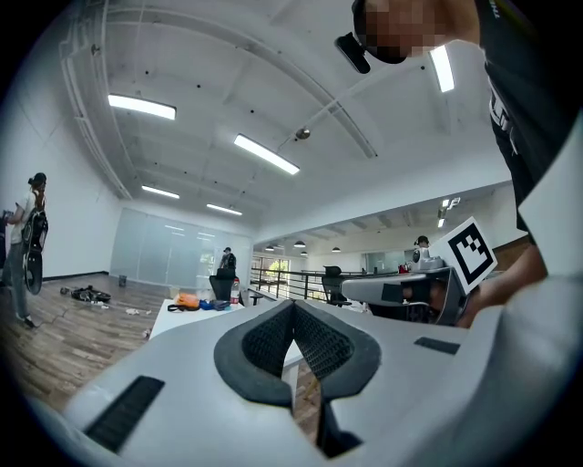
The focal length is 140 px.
Question: distance camera the spot at (198, 249)
Use a full sentence.
Answer: The spot at (198, 249) lies at roughly 4.69 m from the camera.

Question: From the camera's point of view, is the spot at (216, 211) more than 3.7 m away? Write 1 for yes and 0 for no.
Answer: 1

Question: Relative to the camera, is the spot at (196, 129) nearer than the spot at (389, 125)? Write 1 for yes and 0 for no.
Answer: 0

Question: Roughly how far is the spot at (240, 167) from the spot at (376, 196) in the actual scene? Use a full sentence.
Answer: The actual distance between the spot at (240, 167) and the spot at (376, 196) is close to 3.59 m.

